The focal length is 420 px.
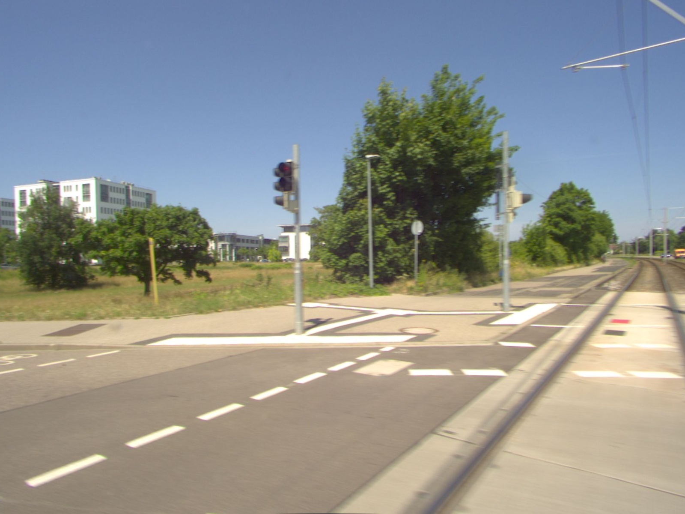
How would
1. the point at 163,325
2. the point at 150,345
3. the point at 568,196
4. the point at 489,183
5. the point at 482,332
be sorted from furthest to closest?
the point at 568,196, the point at 489,183, the point at 163,325, the point at 482,332, the point at 150,345

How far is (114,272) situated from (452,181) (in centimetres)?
2353

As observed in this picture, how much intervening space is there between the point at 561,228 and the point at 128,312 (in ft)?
182

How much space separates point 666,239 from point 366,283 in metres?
57.0

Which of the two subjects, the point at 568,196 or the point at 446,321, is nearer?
the point at 446,321

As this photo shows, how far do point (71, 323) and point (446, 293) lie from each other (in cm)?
1442

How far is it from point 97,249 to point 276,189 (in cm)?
2623

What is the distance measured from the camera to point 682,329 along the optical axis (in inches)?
356

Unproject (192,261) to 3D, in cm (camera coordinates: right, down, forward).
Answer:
(-1052, 29, 2898)

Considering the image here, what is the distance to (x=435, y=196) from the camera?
21.4 meters

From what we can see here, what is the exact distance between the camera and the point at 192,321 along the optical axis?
9436mm

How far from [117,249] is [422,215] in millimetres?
19830

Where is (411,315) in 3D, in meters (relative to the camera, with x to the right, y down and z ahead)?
(1.72, 1.42, 10.61)

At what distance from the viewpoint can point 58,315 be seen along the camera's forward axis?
33.2 feet

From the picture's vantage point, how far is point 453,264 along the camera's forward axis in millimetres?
24493

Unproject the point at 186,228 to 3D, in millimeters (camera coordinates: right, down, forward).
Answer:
(-10632, -1833, 28236)

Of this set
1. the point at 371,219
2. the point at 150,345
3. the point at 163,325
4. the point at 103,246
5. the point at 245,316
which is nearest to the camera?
the point at 150,345

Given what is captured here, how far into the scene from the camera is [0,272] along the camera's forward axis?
227 feet

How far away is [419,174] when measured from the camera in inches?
759

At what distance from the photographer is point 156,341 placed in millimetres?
7746

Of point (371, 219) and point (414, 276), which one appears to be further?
point (414, 276)

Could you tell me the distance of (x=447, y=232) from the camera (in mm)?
22728
